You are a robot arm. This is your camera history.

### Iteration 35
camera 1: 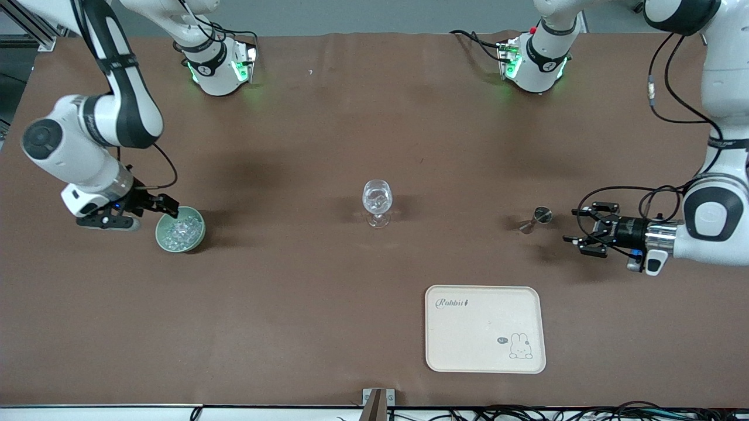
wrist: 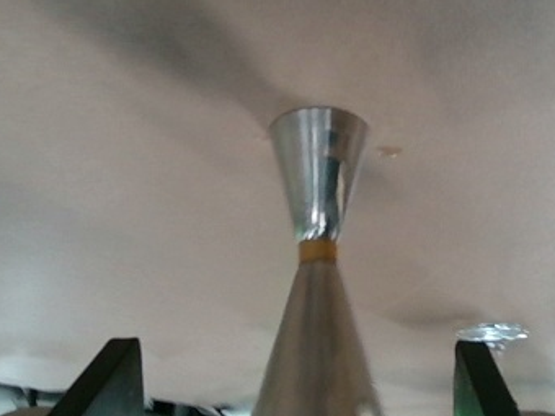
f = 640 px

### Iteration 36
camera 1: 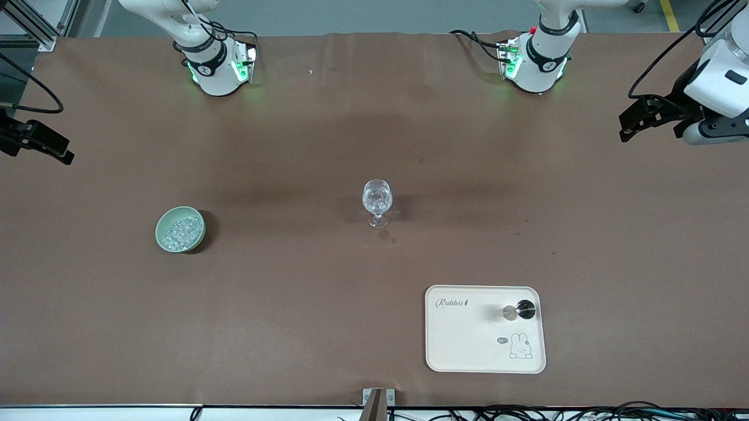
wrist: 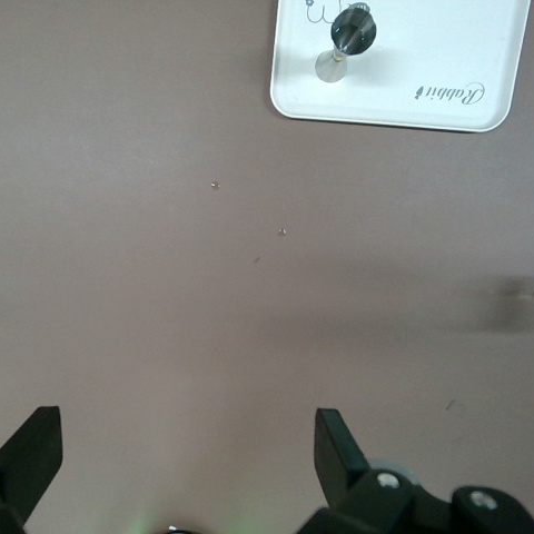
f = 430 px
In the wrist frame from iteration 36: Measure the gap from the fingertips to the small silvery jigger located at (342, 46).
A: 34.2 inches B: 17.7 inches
B
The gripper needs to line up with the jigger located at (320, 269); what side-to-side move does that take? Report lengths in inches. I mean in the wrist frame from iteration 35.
right 0.2 inches
